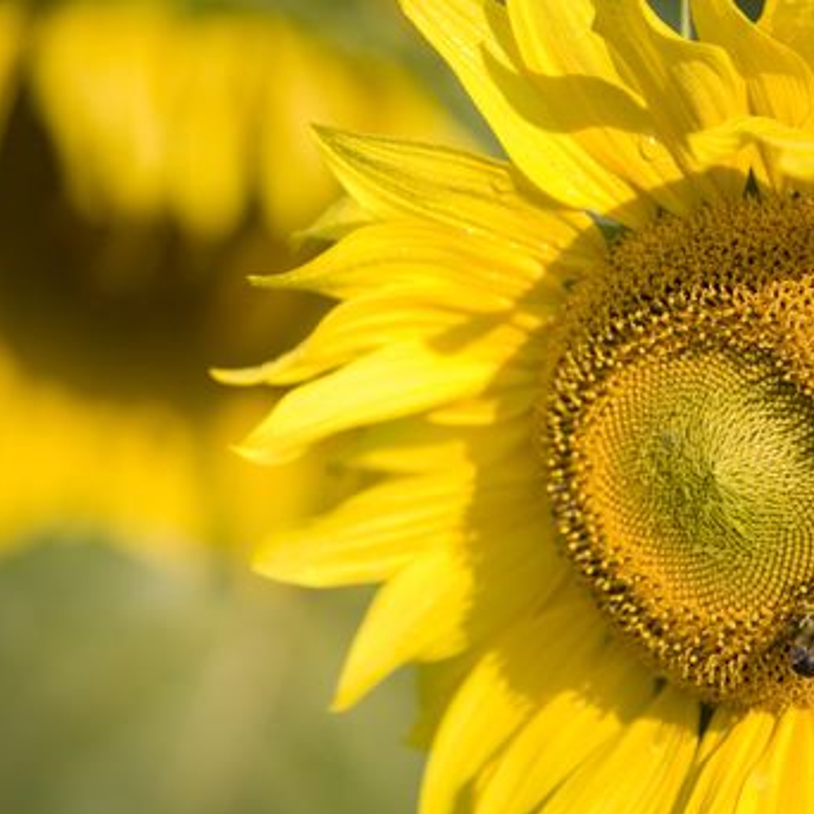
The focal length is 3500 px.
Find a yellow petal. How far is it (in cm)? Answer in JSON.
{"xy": [427, 267], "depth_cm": 88.6}
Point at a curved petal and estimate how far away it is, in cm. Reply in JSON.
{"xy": [386, 391], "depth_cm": 88.8}
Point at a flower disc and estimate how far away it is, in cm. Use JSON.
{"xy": [767, 455], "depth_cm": 84.9}
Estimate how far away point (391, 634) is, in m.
0.91
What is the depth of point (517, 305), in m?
0.90
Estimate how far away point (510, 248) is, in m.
0.88
